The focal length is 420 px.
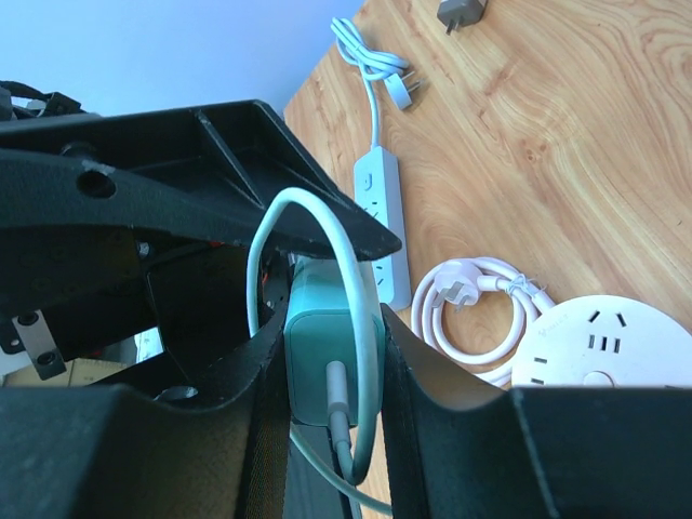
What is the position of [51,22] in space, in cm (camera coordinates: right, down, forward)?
(-41.1, -33.4, 58.7)

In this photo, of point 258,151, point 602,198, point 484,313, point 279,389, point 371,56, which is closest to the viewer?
point 279,389

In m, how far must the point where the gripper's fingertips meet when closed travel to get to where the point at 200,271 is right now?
0.065

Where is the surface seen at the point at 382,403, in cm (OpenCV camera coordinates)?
(1.2, 4.3, 12.2)

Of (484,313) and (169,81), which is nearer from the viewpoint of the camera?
(484,313)

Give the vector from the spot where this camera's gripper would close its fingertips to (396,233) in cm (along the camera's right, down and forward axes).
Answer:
(5.3, -4.3, 24.5)

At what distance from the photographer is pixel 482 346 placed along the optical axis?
0.314 meters

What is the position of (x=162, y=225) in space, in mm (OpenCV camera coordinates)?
(-48, -9, 113)

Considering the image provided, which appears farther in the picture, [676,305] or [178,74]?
[178,74]

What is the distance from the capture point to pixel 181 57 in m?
0.661

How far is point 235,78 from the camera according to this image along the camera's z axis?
0.705m

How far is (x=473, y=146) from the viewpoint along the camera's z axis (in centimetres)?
37.3

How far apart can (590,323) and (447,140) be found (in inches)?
8.95

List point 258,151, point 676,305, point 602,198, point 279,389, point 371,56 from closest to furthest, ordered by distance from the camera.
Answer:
point 279,389 < point 258,151 < point 676,305 < point 602,198 < point 371,56

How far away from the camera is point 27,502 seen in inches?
1.14

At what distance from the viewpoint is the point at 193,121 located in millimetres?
137

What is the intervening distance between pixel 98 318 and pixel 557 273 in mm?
273

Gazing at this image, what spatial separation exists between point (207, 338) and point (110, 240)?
0.206 ft

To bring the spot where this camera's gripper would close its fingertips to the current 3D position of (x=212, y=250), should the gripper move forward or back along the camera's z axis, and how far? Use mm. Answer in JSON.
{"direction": "forward", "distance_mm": 26}

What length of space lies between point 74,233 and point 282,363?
88 mm

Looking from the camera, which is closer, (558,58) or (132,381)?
(132,381)

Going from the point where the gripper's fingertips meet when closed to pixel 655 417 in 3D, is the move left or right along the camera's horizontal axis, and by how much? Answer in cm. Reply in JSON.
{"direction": "right", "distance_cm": 2.6}

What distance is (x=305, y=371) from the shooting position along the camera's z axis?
0.368 feet

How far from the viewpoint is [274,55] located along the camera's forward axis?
2.253 feet

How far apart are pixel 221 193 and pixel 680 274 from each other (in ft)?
0.828

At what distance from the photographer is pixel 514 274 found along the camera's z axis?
0.963 feet

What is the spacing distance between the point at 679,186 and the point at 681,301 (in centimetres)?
6.9
